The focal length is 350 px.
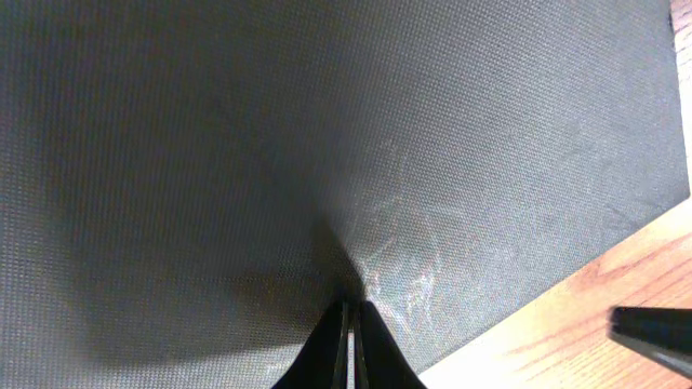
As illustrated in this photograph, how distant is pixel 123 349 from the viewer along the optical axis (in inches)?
3.21

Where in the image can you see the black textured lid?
[270, 141]

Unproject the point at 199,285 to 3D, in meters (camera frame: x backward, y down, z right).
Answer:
(-0.083, 0.021, -0.035)

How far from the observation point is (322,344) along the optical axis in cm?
6.7

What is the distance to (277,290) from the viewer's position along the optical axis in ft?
0.283

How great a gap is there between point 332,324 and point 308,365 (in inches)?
0.66

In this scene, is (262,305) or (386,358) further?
(262,305)

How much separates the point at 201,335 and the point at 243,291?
1.4cm

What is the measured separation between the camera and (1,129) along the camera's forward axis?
67mm

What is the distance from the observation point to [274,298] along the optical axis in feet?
0.283

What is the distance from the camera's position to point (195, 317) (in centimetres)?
8.3

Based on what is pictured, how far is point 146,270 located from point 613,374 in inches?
11.01

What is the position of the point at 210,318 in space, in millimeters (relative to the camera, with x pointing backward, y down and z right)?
(-84, 29, -33)

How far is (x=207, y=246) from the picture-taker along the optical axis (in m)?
0.082

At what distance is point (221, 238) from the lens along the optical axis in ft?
0.271

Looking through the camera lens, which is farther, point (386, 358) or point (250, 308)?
point (250, 308)
